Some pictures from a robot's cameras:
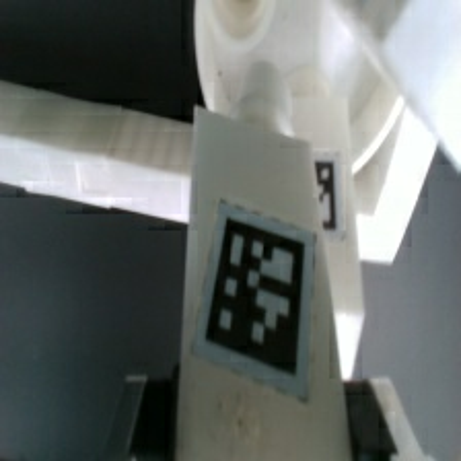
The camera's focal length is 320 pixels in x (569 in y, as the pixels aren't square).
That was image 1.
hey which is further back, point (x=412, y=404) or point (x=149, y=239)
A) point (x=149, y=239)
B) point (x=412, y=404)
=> B
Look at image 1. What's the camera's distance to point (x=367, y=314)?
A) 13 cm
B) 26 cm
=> B
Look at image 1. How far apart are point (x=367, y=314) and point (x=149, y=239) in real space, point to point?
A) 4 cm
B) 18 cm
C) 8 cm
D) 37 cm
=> B
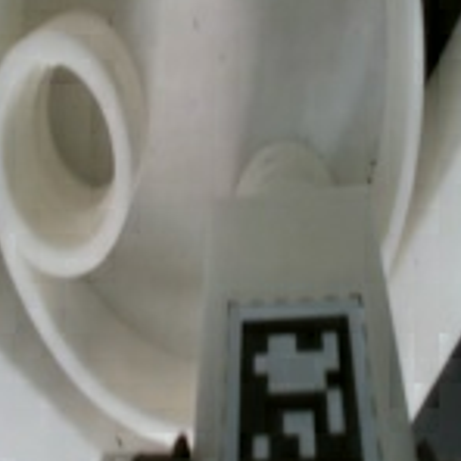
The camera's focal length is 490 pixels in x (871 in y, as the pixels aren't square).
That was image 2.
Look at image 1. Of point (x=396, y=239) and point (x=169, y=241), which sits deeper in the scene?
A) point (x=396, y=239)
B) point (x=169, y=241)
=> B
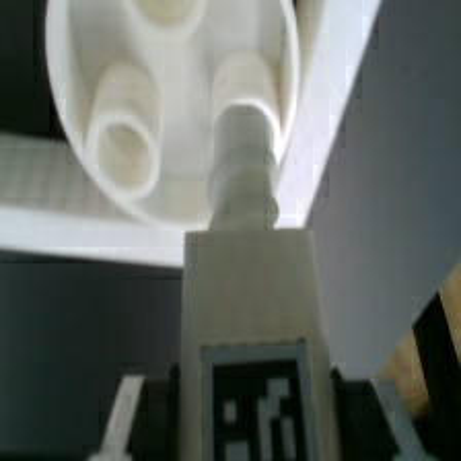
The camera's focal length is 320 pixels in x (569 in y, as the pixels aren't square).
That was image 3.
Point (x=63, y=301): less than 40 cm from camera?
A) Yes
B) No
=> A
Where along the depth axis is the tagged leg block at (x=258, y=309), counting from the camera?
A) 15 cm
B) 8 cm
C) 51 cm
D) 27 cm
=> B
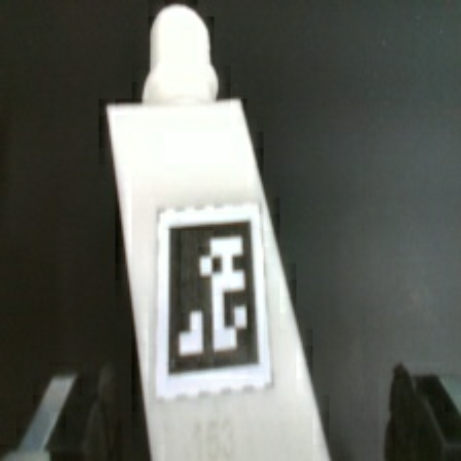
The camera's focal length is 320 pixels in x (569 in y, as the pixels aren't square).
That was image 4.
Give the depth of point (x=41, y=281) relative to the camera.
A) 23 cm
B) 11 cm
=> B
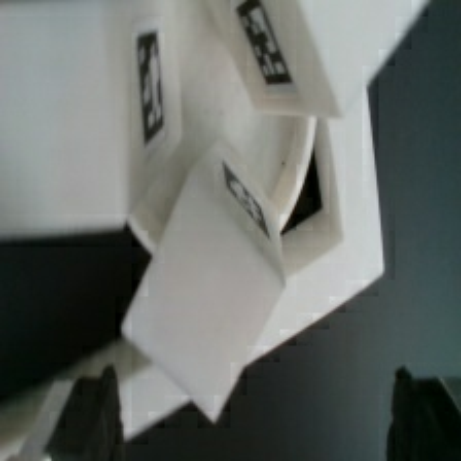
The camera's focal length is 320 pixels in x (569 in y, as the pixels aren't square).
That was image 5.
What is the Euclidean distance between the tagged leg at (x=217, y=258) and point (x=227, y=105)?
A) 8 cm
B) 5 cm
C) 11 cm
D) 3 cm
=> A
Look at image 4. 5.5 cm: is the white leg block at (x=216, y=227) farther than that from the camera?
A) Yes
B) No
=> A
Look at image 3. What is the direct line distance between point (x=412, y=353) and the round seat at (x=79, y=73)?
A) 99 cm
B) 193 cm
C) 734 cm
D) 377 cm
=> B
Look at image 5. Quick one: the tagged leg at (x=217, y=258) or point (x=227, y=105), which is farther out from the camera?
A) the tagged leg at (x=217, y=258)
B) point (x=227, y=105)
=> B
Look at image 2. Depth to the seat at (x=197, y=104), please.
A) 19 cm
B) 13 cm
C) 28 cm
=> B
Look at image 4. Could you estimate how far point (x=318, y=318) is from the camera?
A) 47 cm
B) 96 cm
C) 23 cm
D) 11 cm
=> D
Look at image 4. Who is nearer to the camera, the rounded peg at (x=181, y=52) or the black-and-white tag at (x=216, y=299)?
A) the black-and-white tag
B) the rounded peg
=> A
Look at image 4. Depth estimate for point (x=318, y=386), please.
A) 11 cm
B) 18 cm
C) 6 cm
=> A
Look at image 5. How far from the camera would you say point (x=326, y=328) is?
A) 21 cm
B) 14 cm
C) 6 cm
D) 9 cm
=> A
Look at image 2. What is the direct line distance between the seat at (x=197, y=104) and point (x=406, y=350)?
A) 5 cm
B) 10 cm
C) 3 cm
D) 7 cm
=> D
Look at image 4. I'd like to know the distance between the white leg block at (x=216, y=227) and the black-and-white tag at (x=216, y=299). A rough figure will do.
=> 1 cm
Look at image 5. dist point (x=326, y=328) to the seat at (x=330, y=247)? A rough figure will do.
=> 6 cm
